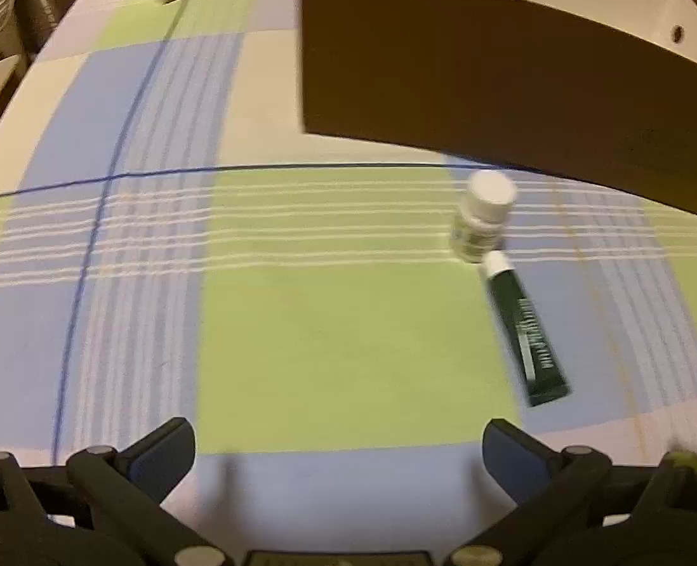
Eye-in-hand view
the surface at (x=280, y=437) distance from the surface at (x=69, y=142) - 258 mm.
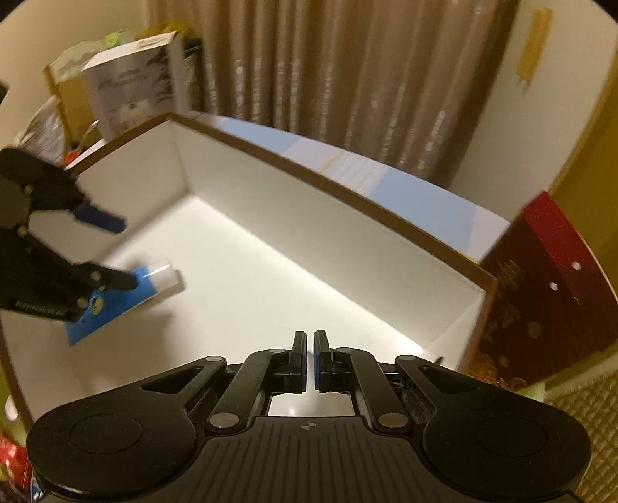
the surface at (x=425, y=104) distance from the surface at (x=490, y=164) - 541 mm.
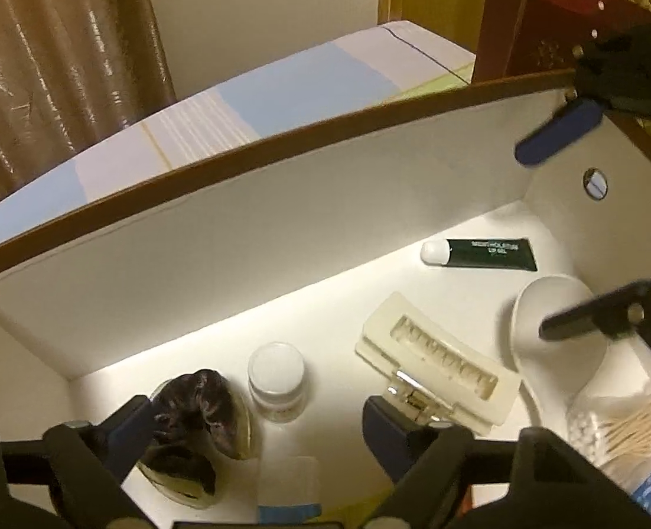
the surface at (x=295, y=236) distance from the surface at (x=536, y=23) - 206 mm.
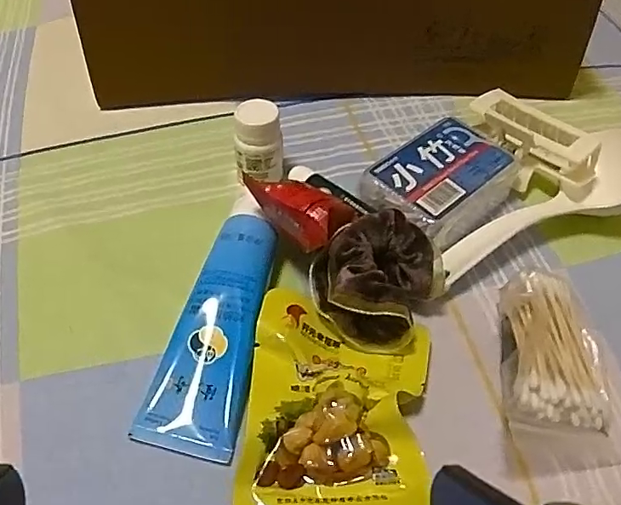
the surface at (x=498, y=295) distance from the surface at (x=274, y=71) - 199 mm.
